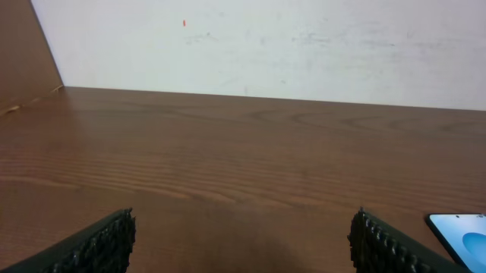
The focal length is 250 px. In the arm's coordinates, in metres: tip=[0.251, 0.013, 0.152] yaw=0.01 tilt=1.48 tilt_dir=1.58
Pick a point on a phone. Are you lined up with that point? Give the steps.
Phone: pixel (463, 239)
Going straight down, the gripper lands: below the picture
Offset right in the picture ~ 0.249 m
Offset up in the picture ~ 0.111 m
Picture right, in the arm's axes = (cos(yaw), sin(yaw)) = (cos(0.01), sin(0.01)) = (1.000, 0.010)
Picture up, in the arm's axes = (-sin(yaw), cos(yaw)) = (-0.010, 1.000)
Move = offset right * picture right + offset up * picture up = 0.249 * (1.000, 0.010) + 0.111 * (-0.010, 1.000) = (0.248, 0.113) m
Goal = tip + move = (0.251, 0.013) + (0.248, 0.113) = (0.499, 0.126) m
Distance to move = sqrt(0.248**2 + 0.113**2) = 0.273 m
Lined up (within 0.02 m)? 0.273 >= 0.02, so no
